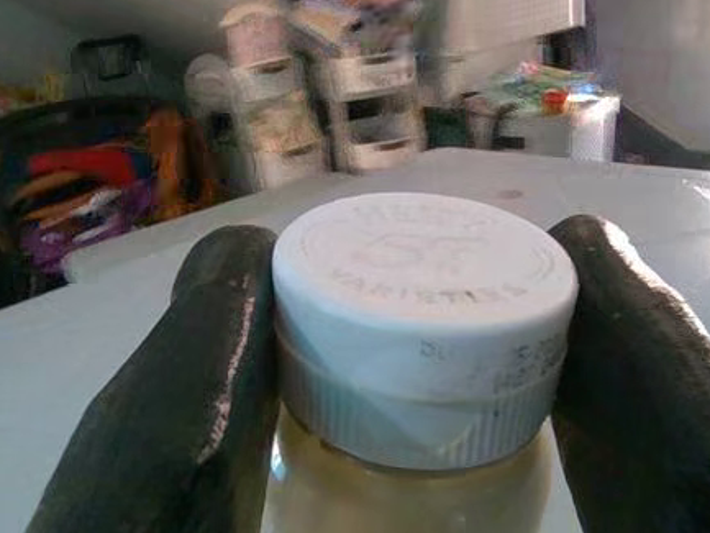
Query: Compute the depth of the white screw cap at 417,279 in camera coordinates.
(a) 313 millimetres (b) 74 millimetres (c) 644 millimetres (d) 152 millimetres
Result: b
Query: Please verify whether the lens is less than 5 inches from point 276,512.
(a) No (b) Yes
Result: b
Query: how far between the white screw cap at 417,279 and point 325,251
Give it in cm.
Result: 1.3 centimetres
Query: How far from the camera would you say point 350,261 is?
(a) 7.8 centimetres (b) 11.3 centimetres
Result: a
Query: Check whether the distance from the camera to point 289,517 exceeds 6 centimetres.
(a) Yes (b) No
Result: a
